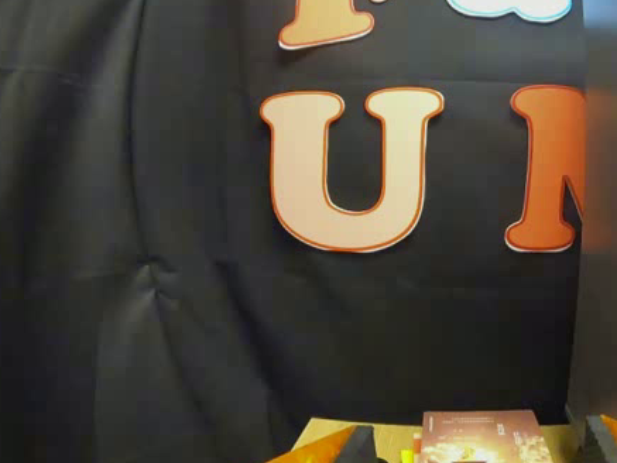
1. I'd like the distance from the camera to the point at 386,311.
79.8cm
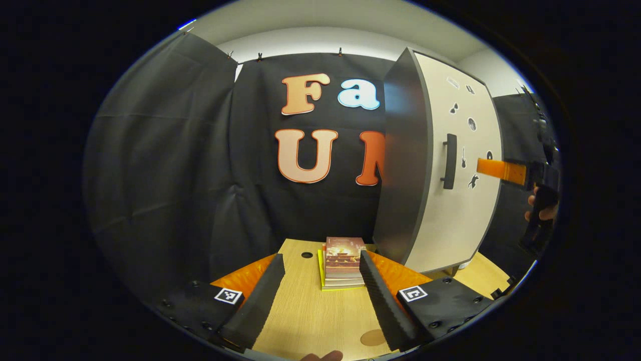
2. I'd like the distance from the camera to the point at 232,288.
7.3cm
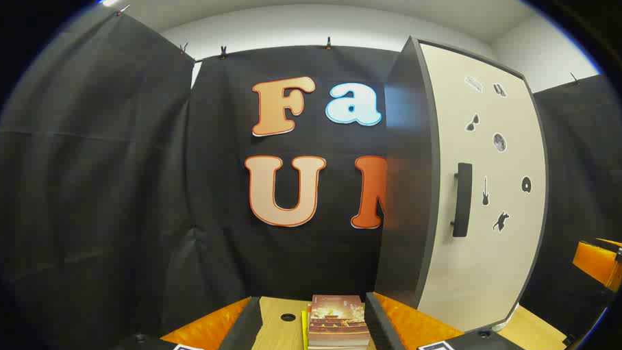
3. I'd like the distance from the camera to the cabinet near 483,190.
32.9cm
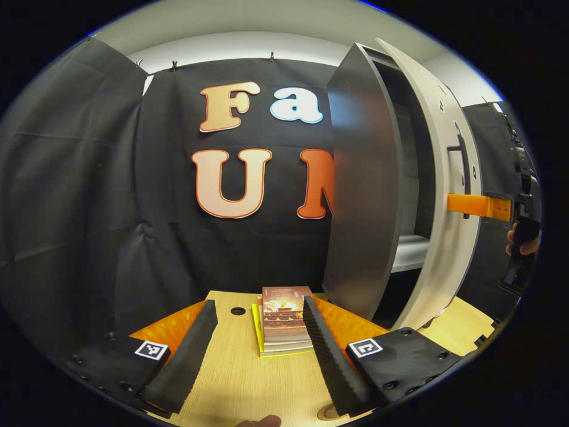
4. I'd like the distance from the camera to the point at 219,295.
73.0cm
